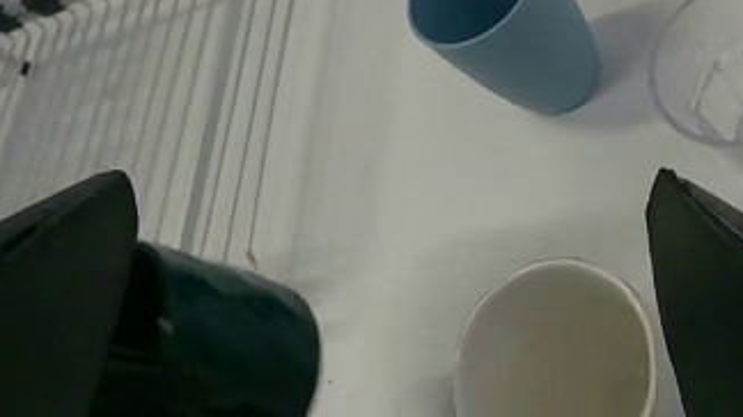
With respect to the fingers, the cream mug at column 567, row 397 is located on the right.
The gripper's remaining advance to be level with the blue tumbler at column 471, row 8 is 28 centimetres.
Taken left-right from the claw, the blue tumbler at column 471, row 8 is located 3 centimetres right.
Projected onto the approach axis, the distance from the fingertips to the cream mug at column 567, row 397 comes to 5 centimetres.
